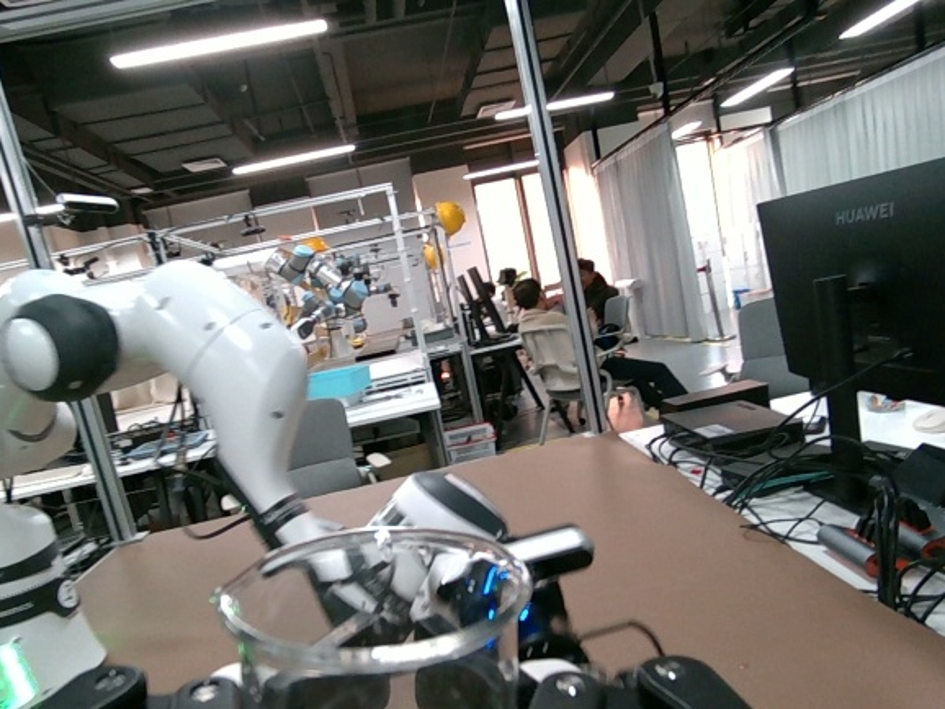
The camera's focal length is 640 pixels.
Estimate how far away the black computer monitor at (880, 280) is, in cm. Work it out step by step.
True size ≈ 30.8 cm
Edge pixels: (860, 180), (905, 398)
Apparent size = √((905 − 860)² + (398 − 180)²) = 223 px
Distance from the camera = focal length × true size ÷ apparent size = 640 × 30.8 ÷ 223 = 88.4 cm
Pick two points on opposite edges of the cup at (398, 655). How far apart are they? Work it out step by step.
True size ≈ 4.7 cm
Edge pixels: (241, 655), (517, 655)
Apparent size = 517 − 241 = 276 px
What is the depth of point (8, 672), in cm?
77.9
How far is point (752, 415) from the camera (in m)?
1.248
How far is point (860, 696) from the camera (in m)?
0.539
